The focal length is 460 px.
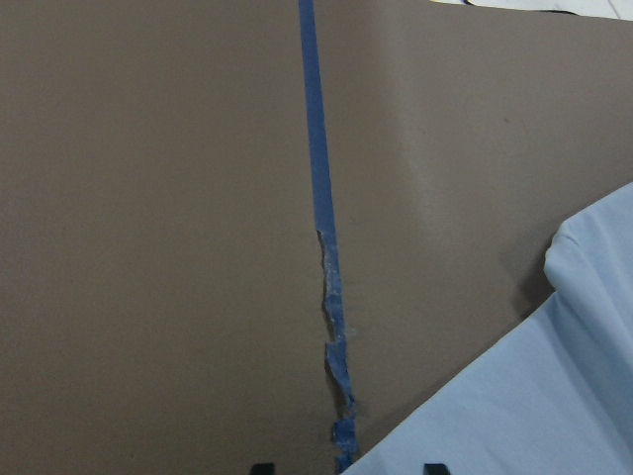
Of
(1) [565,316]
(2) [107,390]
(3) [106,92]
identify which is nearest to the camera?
(2) [107,390]

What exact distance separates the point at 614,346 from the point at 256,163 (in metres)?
0.198

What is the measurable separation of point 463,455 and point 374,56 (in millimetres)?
237

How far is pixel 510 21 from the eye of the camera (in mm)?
341

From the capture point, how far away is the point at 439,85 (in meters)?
0.296

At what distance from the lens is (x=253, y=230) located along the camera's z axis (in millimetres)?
225

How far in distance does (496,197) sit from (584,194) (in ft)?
0.185

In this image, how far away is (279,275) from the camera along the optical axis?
0.215m

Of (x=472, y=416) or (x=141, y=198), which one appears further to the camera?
(x=141, y=198)

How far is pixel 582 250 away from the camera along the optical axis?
9.41 inches

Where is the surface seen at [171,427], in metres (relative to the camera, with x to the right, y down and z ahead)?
(-0.056, 0.072, 0.177)

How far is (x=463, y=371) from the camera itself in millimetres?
203

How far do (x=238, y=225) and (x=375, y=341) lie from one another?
0.086 m

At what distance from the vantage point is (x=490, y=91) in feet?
0.983

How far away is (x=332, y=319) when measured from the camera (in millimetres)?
207

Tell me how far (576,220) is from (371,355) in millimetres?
140

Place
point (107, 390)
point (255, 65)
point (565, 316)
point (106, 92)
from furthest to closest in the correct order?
point (255, 65), point (106, 92), point (565, 316), point (107, 390)

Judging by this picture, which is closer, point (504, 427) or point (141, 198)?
point (504, 427)

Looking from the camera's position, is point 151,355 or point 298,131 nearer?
point 151,355

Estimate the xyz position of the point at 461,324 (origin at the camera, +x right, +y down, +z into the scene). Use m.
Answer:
(0.067, 0.039, 0.215)

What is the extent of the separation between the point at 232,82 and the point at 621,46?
0.967 ft

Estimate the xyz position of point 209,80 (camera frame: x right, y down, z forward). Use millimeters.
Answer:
(-63, -94, 270)

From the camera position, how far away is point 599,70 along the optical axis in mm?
327
